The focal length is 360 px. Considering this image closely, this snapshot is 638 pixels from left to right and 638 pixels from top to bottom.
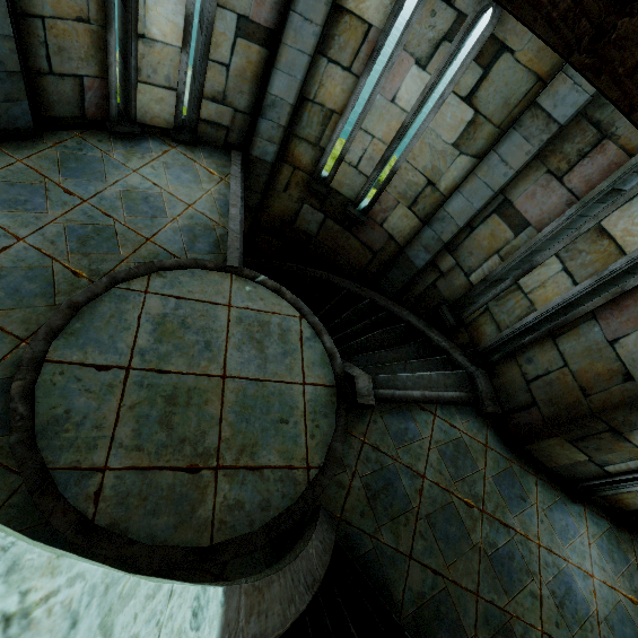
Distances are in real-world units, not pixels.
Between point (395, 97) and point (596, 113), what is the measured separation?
264cm

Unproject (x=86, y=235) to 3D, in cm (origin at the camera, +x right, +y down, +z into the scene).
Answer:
(-290, -105, 456)

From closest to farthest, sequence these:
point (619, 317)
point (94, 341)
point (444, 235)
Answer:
1. point (94, 341)
2. point (619, 317)
3. point (444, 235)

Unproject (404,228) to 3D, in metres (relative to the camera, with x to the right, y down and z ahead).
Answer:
(1.60, -1.68, 6.65)

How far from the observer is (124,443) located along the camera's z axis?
3591mm

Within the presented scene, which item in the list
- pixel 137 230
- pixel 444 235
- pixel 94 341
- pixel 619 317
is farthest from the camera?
pixel 444 235

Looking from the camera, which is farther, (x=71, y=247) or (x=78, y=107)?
(x=78, y=107)

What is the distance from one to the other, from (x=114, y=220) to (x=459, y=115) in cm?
505

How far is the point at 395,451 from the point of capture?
15.5 ft

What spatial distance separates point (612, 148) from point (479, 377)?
3477 millimetres

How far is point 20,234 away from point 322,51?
4652 millimetres

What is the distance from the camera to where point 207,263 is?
5.03 m

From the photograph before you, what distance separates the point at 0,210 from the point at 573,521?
8655 mm

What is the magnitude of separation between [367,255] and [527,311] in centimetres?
325

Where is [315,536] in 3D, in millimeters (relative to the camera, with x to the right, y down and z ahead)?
(-27, 1862, 3130)

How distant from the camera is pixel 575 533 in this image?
5209mm

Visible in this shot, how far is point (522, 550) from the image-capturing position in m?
4.72

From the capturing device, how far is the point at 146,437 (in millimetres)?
3687

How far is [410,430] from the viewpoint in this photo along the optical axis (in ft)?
16.4

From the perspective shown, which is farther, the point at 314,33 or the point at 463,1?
the point at 314,33

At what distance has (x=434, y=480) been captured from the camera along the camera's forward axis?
15.5ft

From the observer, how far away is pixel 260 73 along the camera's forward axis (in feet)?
17.9

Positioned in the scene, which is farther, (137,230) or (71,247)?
(137,230)
